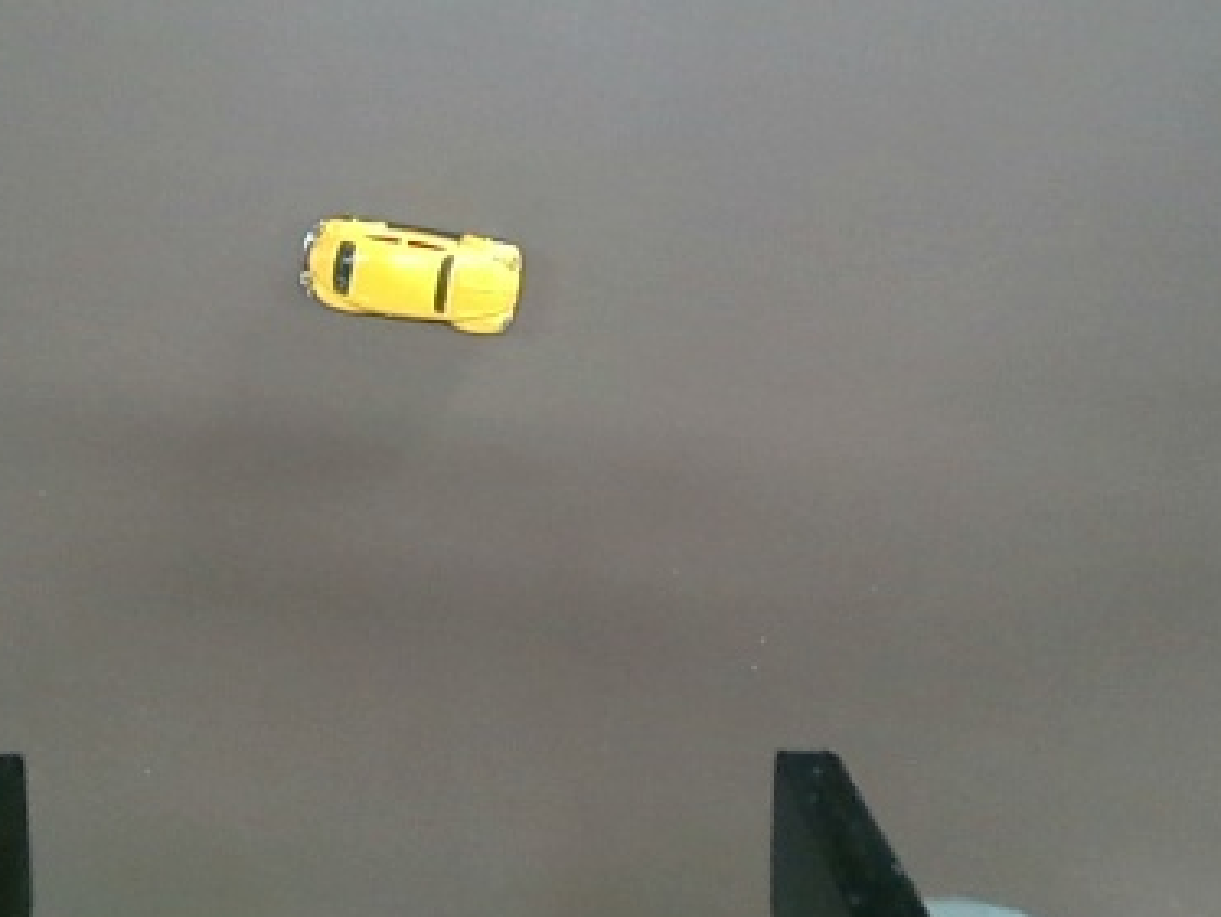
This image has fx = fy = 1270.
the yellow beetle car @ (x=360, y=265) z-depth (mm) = 617
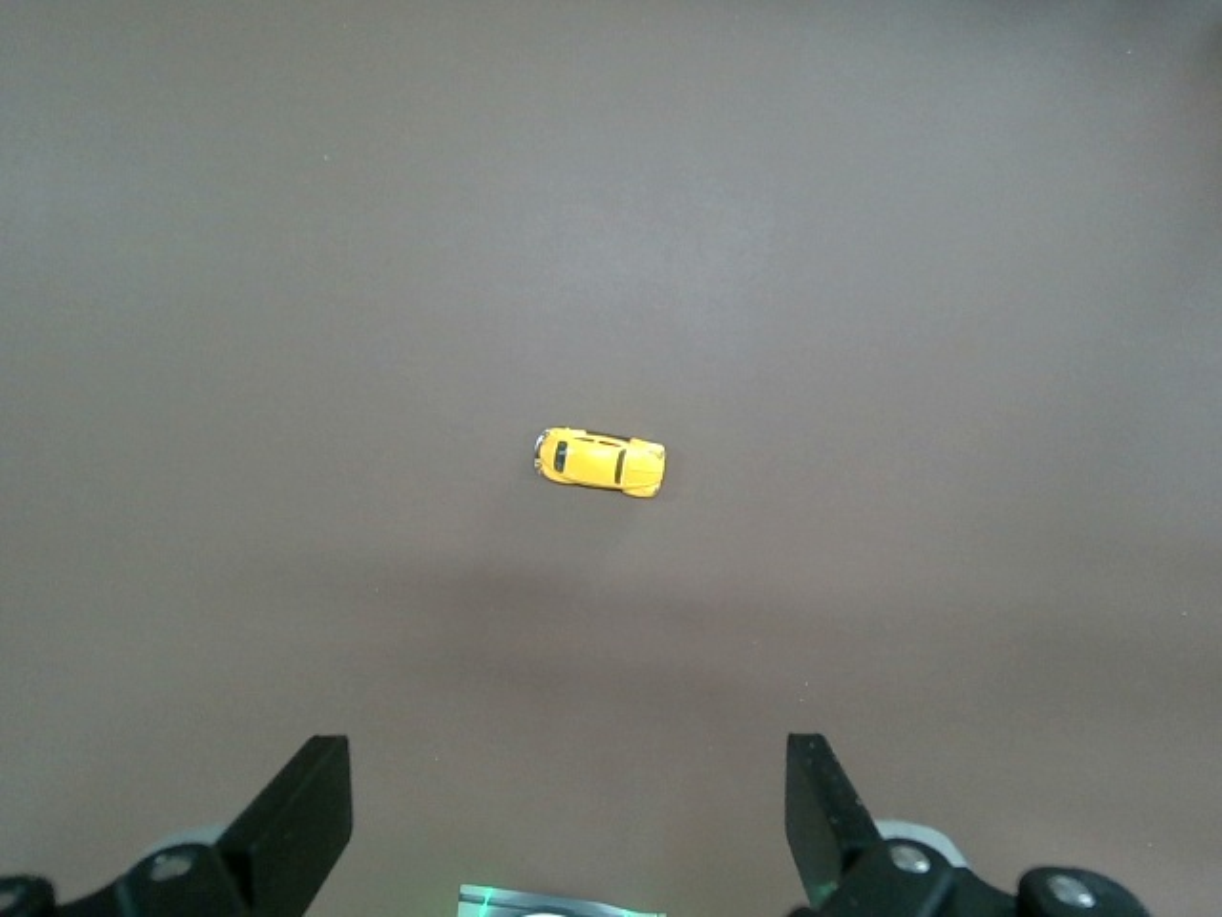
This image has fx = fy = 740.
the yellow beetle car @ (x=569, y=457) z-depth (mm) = 608
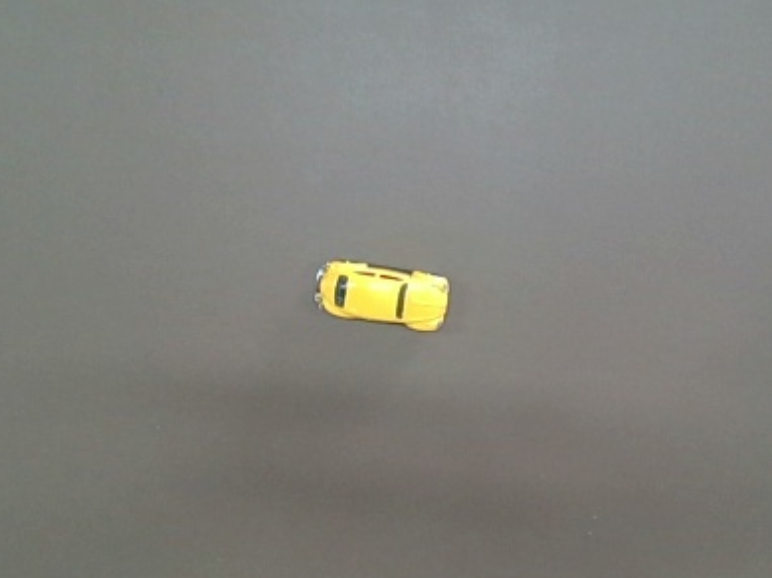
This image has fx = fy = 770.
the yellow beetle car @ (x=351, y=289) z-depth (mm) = 617
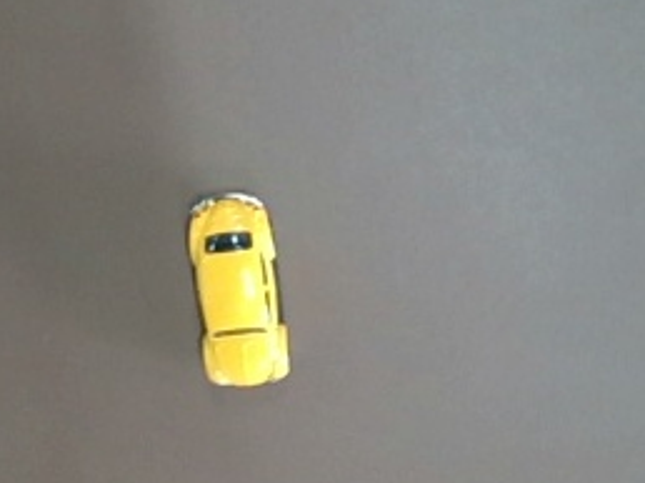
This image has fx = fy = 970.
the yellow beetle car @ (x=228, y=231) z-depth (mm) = 519
